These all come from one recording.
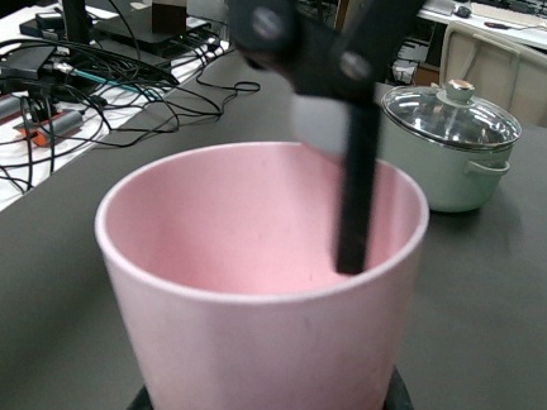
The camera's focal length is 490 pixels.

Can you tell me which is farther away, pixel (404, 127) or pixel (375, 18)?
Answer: Pixel (404, 127).
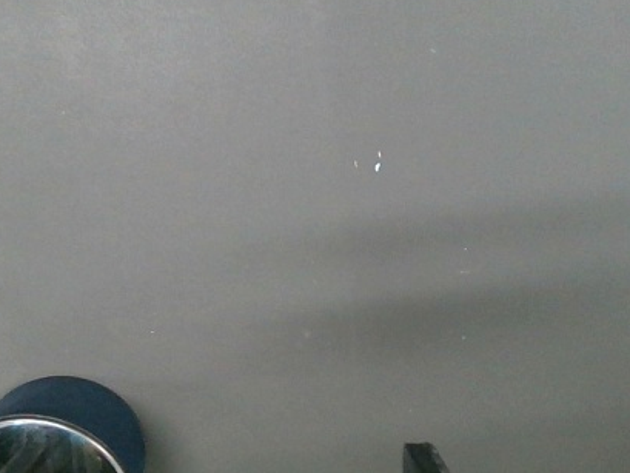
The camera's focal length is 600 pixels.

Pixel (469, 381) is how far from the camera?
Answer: Roughly 58.5cm.
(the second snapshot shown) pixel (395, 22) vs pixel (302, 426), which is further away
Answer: Pixel (302, 426).
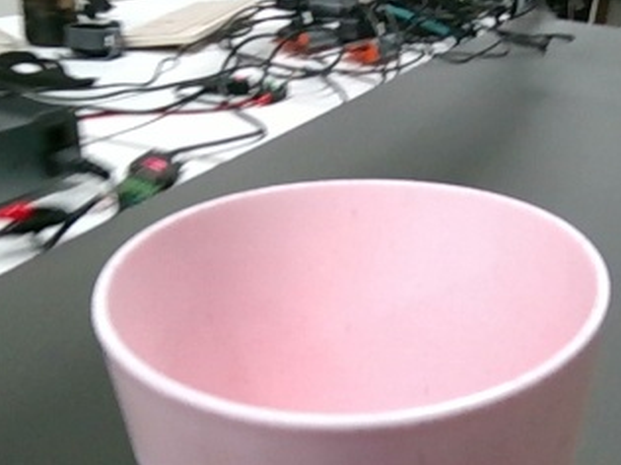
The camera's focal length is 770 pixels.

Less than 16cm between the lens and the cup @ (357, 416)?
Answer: Yes.
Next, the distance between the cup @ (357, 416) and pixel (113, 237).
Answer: Roughly 47.3cm.
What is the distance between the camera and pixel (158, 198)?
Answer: Roughly 59.6cm.
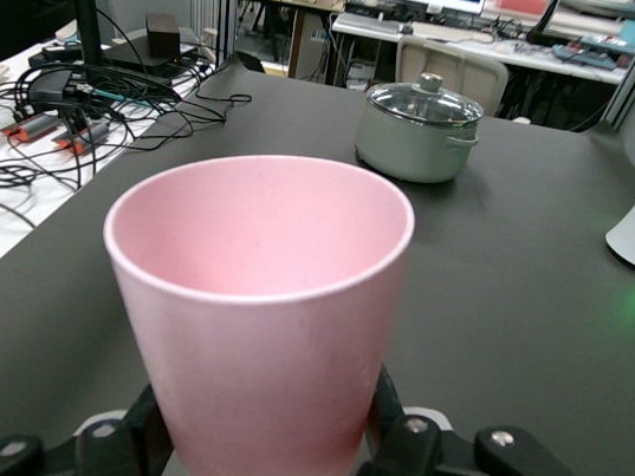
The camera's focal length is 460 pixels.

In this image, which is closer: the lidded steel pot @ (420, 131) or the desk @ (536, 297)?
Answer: The desk.
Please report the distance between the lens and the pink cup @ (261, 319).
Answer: Roughly 8.4cm.
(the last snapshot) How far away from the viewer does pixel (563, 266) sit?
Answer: Roughly 78.4cm.
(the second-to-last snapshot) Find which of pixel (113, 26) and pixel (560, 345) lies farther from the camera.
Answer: Pixel (113, 26).
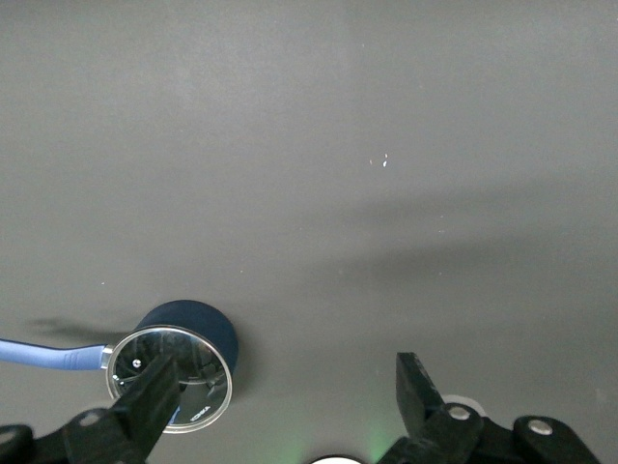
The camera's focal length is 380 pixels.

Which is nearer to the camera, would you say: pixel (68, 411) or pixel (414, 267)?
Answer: Pixel (414, 267).
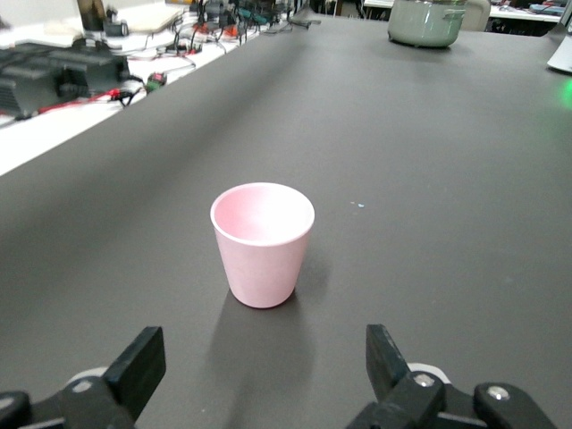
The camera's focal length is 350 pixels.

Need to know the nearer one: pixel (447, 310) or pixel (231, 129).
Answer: Pixel (447, 310).
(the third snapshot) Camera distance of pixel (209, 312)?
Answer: Roughly 13.3cm.
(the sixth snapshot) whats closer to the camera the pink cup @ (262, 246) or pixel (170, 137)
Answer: The pink cup @ (262, 246).
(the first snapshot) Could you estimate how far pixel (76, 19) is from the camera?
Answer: Roughly 97.2cm.
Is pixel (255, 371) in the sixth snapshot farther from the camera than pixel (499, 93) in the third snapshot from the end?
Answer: No.
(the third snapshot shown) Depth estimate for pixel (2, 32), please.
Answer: Roughly 114.3cm.
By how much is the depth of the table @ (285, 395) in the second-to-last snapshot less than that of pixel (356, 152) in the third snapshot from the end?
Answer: 40.5cm.
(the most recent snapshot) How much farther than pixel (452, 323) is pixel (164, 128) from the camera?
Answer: Roughly 27.0cm.
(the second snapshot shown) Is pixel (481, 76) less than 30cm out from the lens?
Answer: No.
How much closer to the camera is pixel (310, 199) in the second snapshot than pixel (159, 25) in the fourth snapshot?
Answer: 67.8cm.
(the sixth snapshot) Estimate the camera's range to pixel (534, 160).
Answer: Roughly 53.8cm.
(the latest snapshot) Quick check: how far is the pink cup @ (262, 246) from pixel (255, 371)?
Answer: Roughly 9.1cm.
